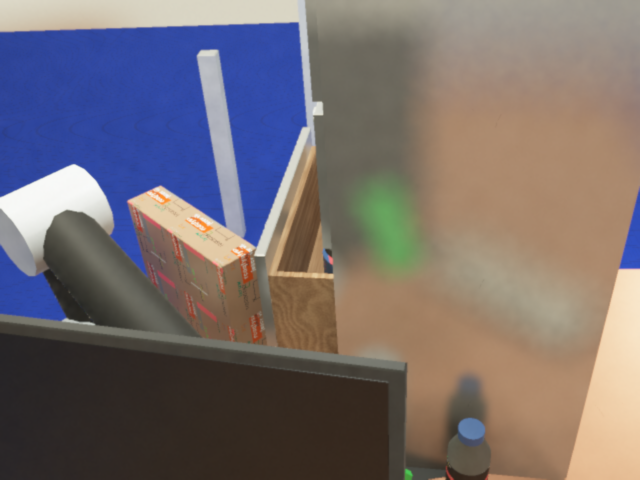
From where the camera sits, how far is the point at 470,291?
2.272 feet

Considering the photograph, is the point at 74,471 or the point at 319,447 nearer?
the point at 319,447

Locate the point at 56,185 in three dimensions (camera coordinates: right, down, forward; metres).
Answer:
(-0.319, -0.066, 0.808)

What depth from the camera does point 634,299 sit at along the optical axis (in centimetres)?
111.4

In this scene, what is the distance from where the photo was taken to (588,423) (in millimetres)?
917

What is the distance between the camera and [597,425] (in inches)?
35.95

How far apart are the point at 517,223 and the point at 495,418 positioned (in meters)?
0.28

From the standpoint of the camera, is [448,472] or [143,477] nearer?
[143,477]

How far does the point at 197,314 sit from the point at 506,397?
1.325 ft

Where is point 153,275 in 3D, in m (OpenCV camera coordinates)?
(-0.237, 0.051, 0.950)

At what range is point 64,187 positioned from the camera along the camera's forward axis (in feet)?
2.65

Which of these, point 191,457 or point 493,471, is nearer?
point 191,457

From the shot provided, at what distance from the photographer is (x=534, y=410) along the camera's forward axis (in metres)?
0.78

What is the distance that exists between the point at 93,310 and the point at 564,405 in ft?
1.78

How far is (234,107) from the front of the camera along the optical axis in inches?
158.80

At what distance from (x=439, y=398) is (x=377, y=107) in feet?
1.24

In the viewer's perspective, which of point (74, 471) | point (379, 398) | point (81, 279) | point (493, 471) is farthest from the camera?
point (493, 471)

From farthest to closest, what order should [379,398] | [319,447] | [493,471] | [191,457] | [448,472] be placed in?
[493,471] > [448,472] > [191,457] > [319,447] > [379,398]

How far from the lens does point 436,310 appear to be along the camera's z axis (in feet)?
2.34

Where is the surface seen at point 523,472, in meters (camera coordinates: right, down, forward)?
(0.259, 0.296, 0.850)

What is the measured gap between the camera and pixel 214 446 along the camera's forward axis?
427mm

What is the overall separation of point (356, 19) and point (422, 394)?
45.0cm

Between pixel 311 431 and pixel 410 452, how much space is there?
506 millimetres
